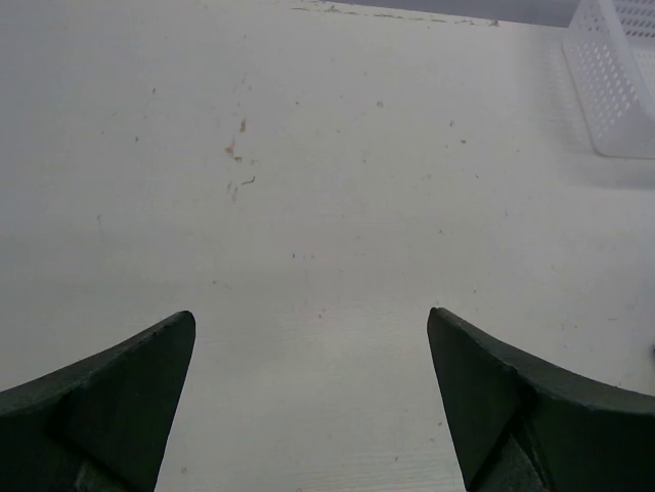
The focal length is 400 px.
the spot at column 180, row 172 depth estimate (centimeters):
40
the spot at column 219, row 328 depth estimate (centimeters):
35
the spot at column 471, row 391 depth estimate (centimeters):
11
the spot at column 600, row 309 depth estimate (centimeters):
43
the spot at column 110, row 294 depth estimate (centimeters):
35
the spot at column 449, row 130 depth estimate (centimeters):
47
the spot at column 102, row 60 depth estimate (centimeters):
42
